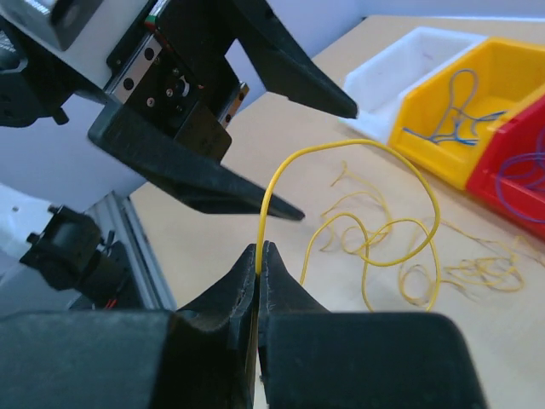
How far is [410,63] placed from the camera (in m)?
0.53

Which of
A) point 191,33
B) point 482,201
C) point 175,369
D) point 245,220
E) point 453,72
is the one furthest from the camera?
point 245,220

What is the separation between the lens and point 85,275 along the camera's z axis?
0.45 metres

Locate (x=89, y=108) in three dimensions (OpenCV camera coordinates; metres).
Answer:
(-0.353, -0.188, 0.639)

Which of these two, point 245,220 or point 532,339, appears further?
point 245,220

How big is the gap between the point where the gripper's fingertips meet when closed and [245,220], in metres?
0.35

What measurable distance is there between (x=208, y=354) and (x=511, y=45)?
1.640 ft

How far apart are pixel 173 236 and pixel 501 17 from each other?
26.59 inches

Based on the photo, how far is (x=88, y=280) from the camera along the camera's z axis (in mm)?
454

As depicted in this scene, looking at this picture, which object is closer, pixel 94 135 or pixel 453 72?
pixel 94 135

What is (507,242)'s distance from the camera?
1.064 feet

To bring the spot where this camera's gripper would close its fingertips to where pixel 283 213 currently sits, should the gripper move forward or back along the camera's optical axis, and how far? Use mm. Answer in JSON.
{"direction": "forward", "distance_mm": 55}

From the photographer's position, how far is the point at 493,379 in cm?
26.0

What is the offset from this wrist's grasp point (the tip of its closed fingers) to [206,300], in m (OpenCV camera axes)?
(-0.012, 0.004, -0.065)

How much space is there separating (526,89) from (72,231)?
591 mm

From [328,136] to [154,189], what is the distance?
1.162 feet

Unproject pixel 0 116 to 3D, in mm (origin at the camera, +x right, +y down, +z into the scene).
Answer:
(-208, -69, 253)

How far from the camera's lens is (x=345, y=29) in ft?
2.74

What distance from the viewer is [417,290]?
0.33 m

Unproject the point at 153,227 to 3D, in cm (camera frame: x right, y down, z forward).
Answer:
(-20.8, 3.6, 58.1)

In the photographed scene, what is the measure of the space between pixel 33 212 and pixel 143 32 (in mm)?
329

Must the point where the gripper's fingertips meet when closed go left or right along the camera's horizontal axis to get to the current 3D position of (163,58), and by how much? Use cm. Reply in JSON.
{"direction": "left", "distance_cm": 5.6}

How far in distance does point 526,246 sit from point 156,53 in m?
0.35

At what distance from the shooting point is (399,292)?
1.097 ft

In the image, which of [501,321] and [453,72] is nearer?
[501,321]

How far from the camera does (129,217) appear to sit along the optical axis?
0.64m

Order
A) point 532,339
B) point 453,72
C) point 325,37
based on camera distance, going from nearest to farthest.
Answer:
1. point 532,339
2. point 453,72
3. point 325,37
